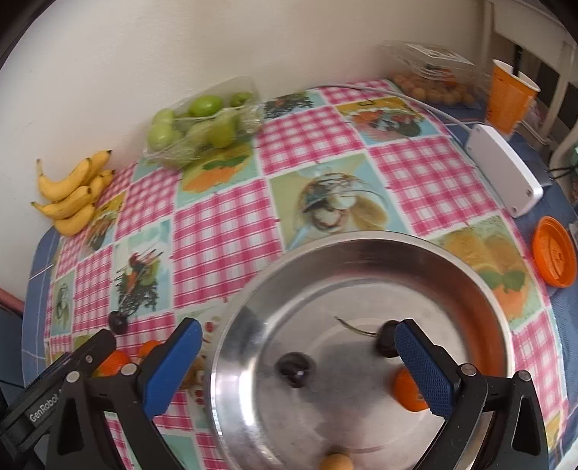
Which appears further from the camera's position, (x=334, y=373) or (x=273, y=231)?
(x=273, y=231)

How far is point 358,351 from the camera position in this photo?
157 mm

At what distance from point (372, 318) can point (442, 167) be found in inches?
7.58

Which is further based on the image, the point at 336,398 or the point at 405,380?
the point at 336,398

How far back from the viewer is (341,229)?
0.698 ft

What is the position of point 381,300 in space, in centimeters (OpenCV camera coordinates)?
(7.5, 5.1, 17.1)

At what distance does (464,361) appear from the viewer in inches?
4.95

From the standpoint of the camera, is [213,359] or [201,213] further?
[201,213]

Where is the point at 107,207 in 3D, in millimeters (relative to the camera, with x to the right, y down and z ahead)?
(-346, -58, 341)

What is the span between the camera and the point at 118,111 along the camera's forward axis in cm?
30.2

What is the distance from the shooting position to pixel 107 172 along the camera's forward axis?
1.179ft

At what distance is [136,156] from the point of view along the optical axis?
38.4 cm

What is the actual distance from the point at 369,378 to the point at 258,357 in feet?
0.295

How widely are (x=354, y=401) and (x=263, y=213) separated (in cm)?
19.3

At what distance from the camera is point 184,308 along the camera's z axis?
8.14 inches

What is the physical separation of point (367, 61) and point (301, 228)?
1.157 ft

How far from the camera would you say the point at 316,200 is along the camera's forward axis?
0.233 meters

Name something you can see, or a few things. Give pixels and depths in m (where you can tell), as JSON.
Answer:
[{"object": "clear punnet", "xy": [428, 79]}, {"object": "white box", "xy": [504, 174]}, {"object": "steel bowl", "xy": [368, 250], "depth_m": 0.171}, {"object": "mandarin", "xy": [408, 392], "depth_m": 0.112}, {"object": "orange cup", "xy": [510, 94]}, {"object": "orange lid", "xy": [554, 252]}]
